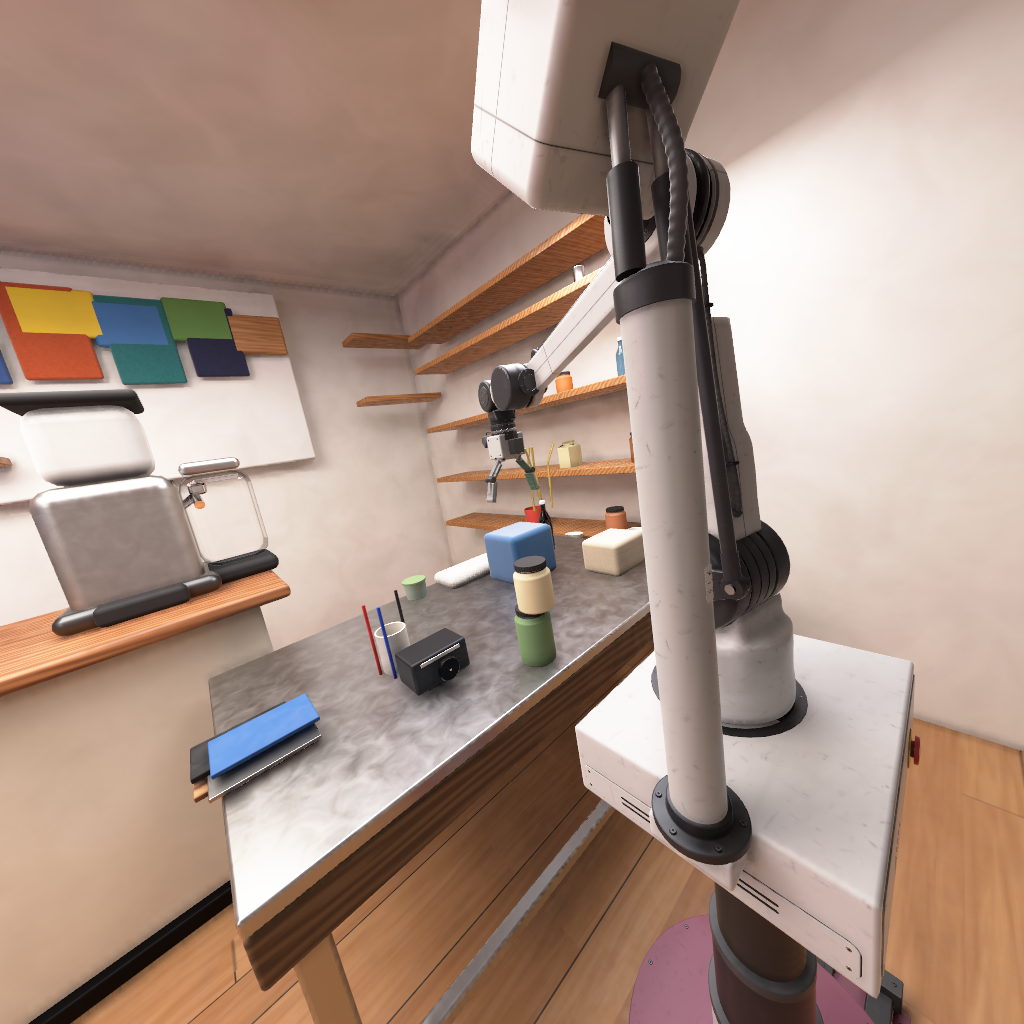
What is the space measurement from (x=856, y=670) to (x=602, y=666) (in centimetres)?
65.5

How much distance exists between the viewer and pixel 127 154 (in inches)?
68.58

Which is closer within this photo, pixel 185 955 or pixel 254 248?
pixel 185 955

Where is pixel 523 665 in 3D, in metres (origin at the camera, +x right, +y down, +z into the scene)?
(0.032, 0.423, 1.036)

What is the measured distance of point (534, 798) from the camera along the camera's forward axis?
152.8cm

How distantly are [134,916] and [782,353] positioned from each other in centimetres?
310.6

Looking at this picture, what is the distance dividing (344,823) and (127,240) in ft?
11.302

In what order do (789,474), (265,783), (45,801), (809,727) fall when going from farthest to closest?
(789,474) → (45,801) → (265,783) → (809,727)

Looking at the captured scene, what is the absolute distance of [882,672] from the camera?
1.682 ft

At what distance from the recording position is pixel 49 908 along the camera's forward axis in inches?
42.47

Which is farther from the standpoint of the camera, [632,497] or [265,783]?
[632,497]

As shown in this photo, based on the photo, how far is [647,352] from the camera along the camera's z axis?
0.276m

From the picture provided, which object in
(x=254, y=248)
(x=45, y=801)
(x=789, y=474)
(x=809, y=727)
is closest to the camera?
(x=809, y=727)

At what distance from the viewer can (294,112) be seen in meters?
1.678

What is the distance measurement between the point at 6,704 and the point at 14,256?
9.374 feet

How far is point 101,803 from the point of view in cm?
113.9

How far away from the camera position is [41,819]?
1063 millimetres

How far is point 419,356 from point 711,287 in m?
2.761

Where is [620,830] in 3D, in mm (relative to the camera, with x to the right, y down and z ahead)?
(391, 1146, 1354)

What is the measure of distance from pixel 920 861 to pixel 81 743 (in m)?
2.519

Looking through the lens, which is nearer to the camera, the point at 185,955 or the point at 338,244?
the point at 185,955

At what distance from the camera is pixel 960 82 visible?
1143 millimetres

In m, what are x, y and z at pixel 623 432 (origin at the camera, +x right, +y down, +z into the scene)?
(0.676, -0.482, 2.280)
